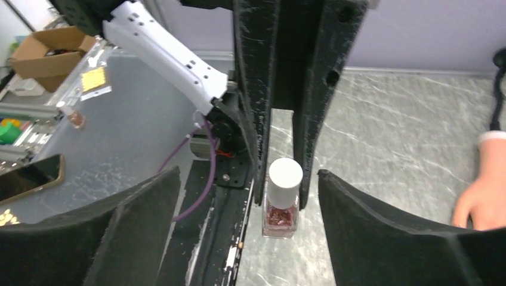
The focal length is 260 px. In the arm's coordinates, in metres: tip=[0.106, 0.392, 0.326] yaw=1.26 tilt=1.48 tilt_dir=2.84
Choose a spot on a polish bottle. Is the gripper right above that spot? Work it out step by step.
Polish bottle: pixel (283, 179)
Where the gripper would land: (250, 183)
Error right in the image ≈ 0.020 m
Error up in the image ≈ -0.014 m
Image right, in the arm's axes = (cos(yaw), sin(yaw)) = (cos(1.26), sin(1.26)) = (0.306, 0.952)
Image up, in the arm's axes = (-sin(yaw), cos(yaw)) = (-0.952, 0.306)
Move = error right * image right + error up * image up = 0.020 * (0.306, 0.952) + (-0.014) * (-0.952, 0.306) = (0.019, 0.015) m
New position = tip + move = (0.106, 0.392) + (0.019, 0.015) = (0.125, 0.407) m
Distance to move = sqrt(0.019^2 + 0.015^2) = 0.024 m
Lined up (within 0.02 m)? 0.024 >= 0.02, so no
